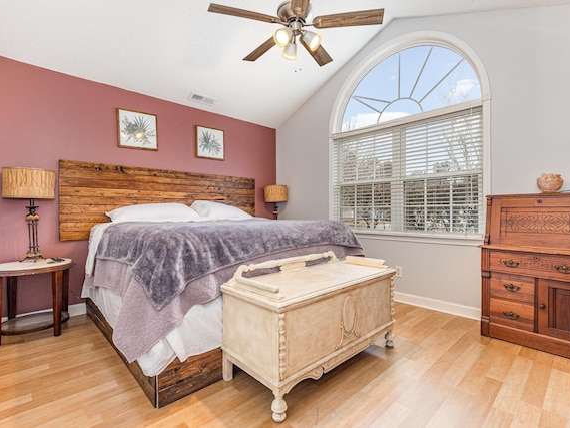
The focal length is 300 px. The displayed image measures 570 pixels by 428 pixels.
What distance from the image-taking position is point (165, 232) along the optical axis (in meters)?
1.67

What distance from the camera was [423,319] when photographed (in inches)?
110

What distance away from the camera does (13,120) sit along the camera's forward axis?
2.68 meters

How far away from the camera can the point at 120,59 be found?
2940mm

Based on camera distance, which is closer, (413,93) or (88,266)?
(88,266)

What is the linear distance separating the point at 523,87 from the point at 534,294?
5.67 ft

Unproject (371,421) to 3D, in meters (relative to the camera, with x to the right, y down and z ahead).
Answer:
(0.42, 1.01, 1.43)

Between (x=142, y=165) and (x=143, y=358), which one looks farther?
(x=142, y=165)

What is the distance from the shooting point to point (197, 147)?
389cm

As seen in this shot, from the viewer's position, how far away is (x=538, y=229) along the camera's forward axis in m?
2.19

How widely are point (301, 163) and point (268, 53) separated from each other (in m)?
1.60

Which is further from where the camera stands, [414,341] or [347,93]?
[347,93]

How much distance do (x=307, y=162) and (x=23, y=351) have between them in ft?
11.8

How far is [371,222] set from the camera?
3686 mm

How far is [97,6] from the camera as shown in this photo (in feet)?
7.95

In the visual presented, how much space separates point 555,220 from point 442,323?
4.00 feet

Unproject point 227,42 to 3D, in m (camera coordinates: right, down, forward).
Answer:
(-0.59, -1.76, 3.04)

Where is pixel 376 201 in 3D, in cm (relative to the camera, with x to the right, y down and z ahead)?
(113, -15, 364)

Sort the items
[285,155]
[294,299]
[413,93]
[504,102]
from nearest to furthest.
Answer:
[294,299] → [504,102] → [413,93] → [285,155]

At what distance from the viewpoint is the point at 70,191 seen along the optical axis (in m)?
2.94

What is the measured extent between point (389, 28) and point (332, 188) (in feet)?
6.52

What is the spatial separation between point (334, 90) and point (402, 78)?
902 millimetres

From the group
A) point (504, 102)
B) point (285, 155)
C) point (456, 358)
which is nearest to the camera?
point (456, 358)
